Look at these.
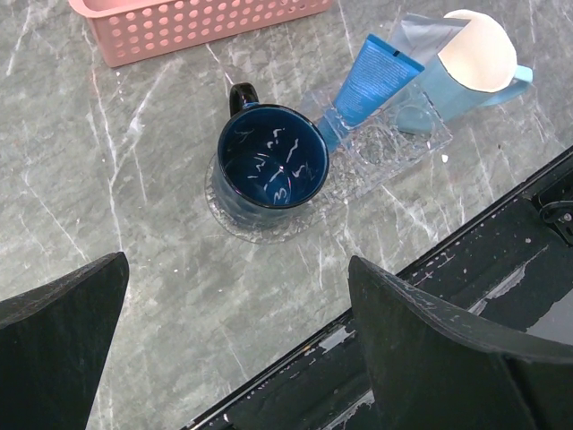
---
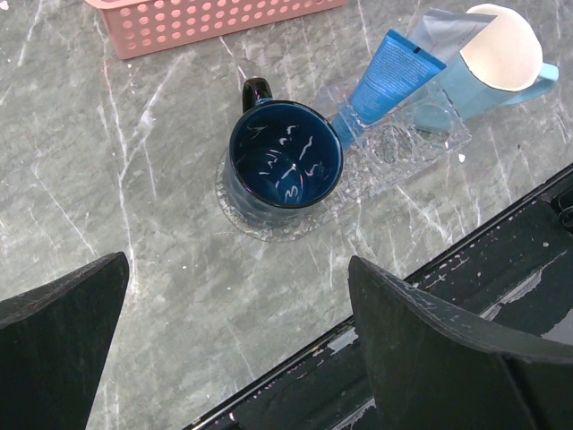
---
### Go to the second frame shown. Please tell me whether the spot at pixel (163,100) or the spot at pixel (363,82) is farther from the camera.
the spot at pixel (163,100)

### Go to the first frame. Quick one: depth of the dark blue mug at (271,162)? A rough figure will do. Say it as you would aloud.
fifteen inches

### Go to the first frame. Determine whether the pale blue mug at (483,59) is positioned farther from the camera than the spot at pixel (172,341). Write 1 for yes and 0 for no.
1

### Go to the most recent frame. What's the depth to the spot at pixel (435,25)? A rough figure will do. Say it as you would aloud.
eleven inches

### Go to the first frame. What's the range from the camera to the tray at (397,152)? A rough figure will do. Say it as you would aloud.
seventeen inches

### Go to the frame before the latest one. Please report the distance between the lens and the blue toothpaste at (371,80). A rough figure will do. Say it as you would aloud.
twelve inches

